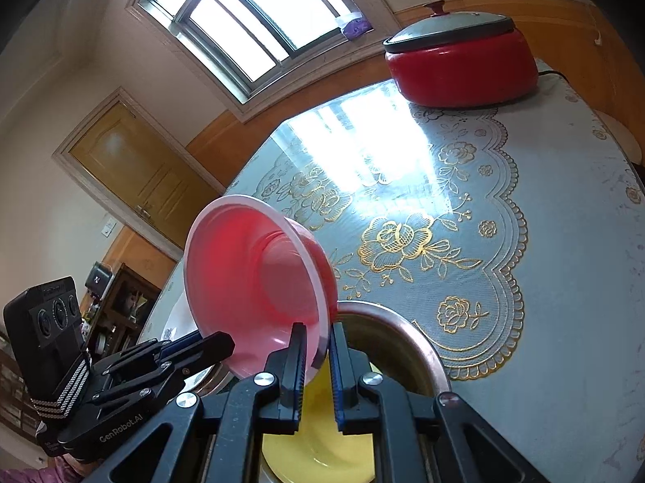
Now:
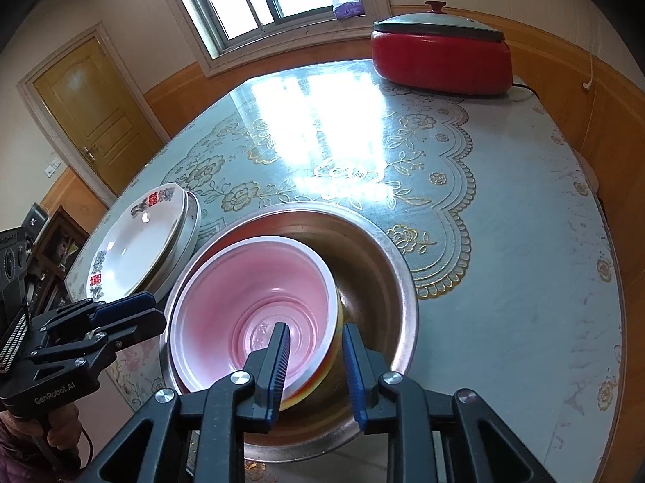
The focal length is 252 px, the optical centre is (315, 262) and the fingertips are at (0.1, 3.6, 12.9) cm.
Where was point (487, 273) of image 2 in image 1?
[540, 342]
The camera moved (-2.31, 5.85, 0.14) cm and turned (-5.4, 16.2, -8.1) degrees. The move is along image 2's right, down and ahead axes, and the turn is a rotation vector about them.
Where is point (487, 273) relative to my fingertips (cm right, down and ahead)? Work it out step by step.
Match in image 1: (540, 342)
Lens distortion: too large to triangulate
Depth by eye ≈ 17.6 cm
Right of the camera ≈ 14.5 cm
Down from the camera ≈ 0.9 cm
From the fingertips = (right, down, depth) - fingertips = (14.5, 0.9, 17.6) - (0.1, 3.6, 12.9) = (14.4, -2.7, 4.7) cm
Would the fingertips close on that exact spot? no
